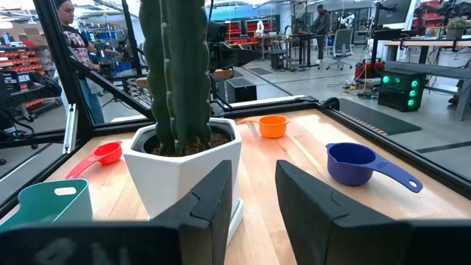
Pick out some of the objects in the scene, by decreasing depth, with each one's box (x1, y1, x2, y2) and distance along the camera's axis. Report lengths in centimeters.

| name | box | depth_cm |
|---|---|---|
| black computer tower | [271, 50, 286, 70] | 601.8 |
| gray office chair | [326, 29, 353, 70] | 548.7 |
| black computer tower | [378, 70, 425, 112] | 319.5 |
| black floor mat | [339, 99, 422, 135] | 280.2 |
| orange measuring cup | [238, 115, 289, 138] | 57.9 |
| red measuring cup | [65, 141, 122, 180] | 53.0 |
| teal plastic container | [0, 179, 93, 232] | 37.5 |
| blue measuring cup | [326, 143, 423, 193] | 36.6 |
| white plant pot | [123, 118, 243, 244] | 24.5 |

